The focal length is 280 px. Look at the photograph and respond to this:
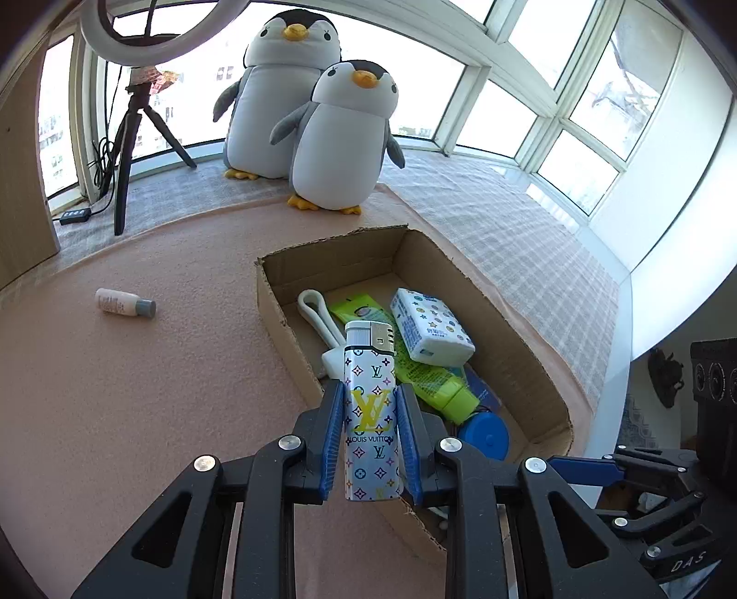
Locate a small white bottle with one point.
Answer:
(125, 303)

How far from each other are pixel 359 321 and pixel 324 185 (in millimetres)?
262

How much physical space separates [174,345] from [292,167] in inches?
10.36

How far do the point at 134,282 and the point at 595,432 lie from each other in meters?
0.589

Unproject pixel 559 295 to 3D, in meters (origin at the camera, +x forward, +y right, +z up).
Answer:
(0.450, 0.358, 0.035)

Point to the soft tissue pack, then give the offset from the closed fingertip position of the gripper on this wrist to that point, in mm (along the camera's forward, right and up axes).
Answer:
(431,330), offset (83, 47, 23)

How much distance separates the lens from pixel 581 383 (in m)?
0.324

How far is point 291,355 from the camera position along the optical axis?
0.600 ft

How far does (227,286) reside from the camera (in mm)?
253

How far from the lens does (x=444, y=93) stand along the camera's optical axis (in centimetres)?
62.0

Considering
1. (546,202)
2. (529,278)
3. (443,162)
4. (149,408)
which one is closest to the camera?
(149,408)

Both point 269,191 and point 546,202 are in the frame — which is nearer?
point 269,191

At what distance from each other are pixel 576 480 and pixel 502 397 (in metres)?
0.127

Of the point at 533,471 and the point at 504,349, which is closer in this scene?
the point at 533,471

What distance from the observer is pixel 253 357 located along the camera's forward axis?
21.9cm

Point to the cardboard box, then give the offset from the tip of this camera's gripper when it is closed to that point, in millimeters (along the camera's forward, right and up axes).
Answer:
(491,336), offset (121, 115, 14)

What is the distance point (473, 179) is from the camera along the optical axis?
690 mm

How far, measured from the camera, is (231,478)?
2.62 inches

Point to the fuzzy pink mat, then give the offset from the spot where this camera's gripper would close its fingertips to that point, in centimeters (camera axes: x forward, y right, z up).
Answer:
[138, 378], offset (4.1, -19.0, -1.8)

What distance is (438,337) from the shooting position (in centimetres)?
21.0

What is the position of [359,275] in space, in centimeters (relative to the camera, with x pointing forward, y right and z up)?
(29.3, -1.1, 4.0)
